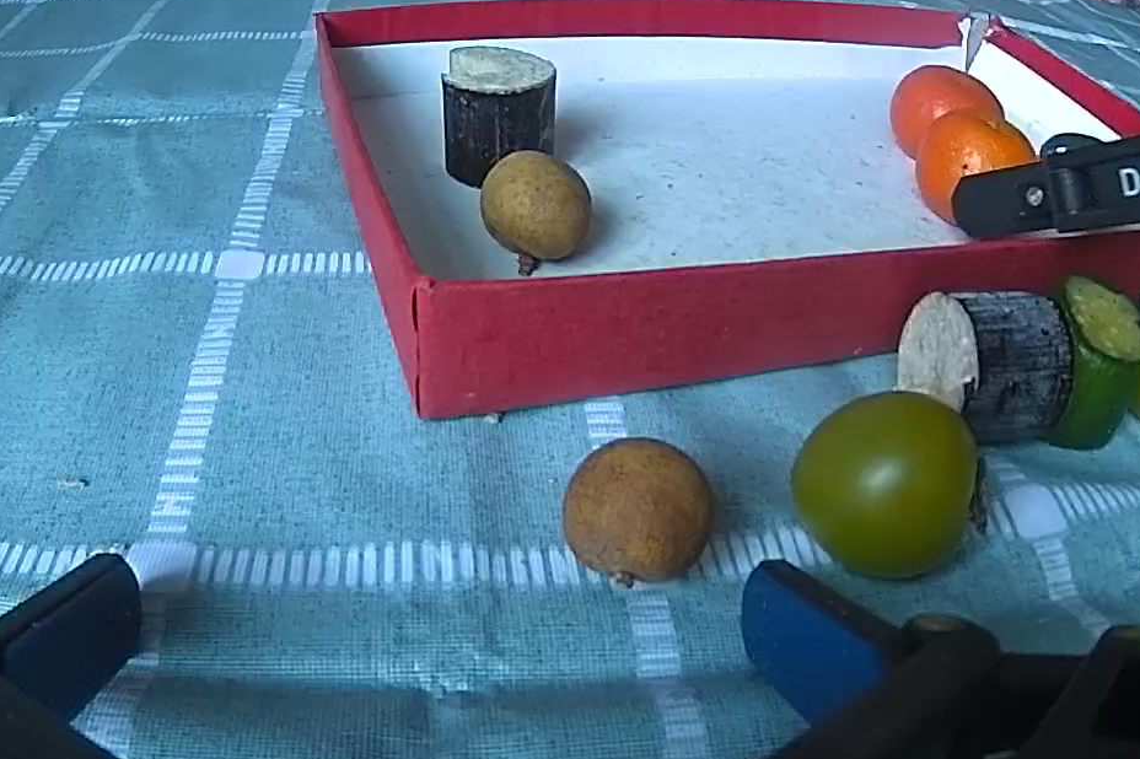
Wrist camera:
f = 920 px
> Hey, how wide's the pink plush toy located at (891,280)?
No pink plush toy in this image.
> Locate the cucumber slice with one point.
(1103,362)
